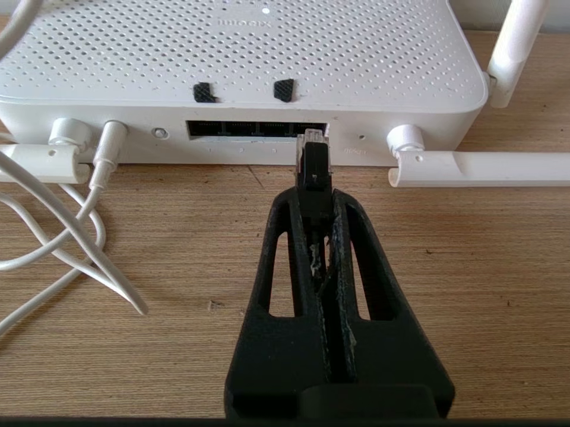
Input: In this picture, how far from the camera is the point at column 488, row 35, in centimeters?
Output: Roughly 22.7 centimetres
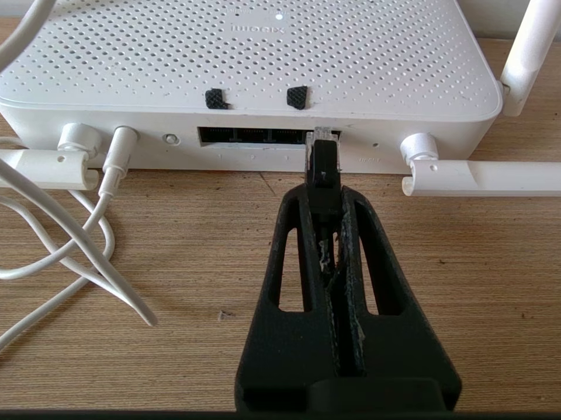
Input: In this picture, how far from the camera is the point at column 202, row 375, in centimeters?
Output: Roughly 11.6 centimetres
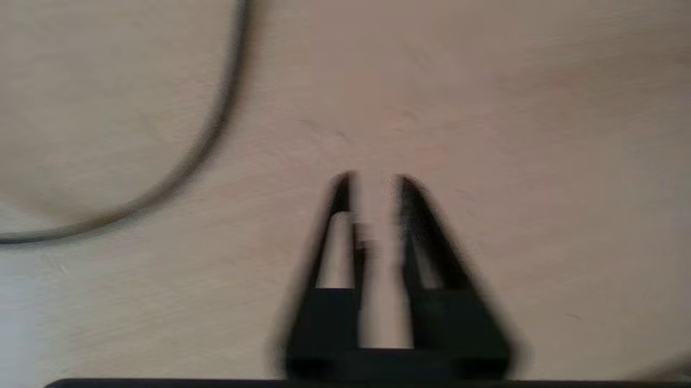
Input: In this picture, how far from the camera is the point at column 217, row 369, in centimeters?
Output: Roughly 19.5 centimetres
